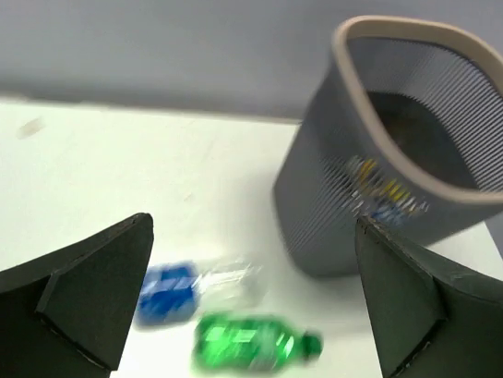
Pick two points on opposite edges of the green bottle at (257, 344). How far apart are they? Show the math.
Real span ~ 16.2 cm
Opposite edges: (194, 341), (322, 348)
Span in pixels = sqrt((322 - 194)**2 + (348 - 341)**2) = 128 px
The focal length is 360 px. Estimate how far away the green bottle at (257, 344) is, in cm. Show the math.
Depth = focal length * real span / span in pixels = 360 * 16.2 / 128 = 45.6 cm
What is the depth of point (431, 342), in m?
0.080
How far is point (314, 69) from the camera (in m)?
0.646
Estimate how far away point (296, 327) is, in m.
0.509
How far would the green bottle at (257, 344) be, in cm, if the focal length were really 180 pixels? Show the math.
Depth = focal length * real span / span in pixels = 180 * 16.2 / 128 = 22.8 cm
